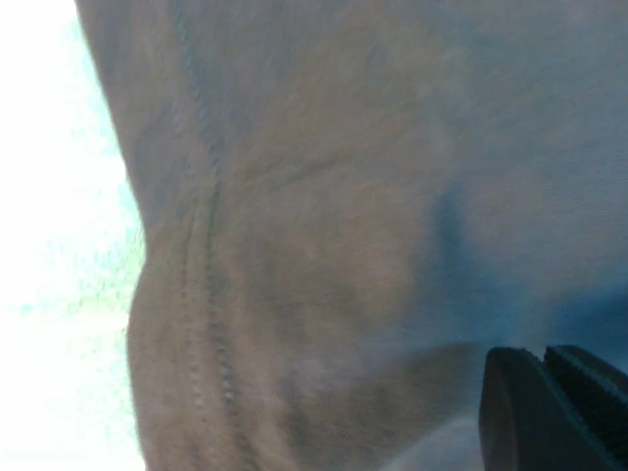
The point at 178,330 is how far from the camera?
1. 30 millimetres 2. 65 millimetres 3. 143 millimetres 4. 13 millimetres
3.
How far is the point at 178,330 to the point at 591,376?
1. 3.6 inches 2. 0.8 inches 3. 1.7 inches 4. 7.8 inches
1.
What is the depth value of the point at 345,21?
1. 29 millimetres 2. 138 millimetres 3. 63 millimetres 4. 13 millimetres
2.
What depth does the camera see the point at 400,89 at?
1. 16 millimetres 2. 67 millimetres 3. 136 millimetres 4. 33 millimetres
3.
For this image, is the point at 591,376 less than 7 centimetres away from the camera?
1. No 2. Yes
1.
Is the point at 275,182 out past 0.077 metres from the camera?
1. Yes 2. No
1.
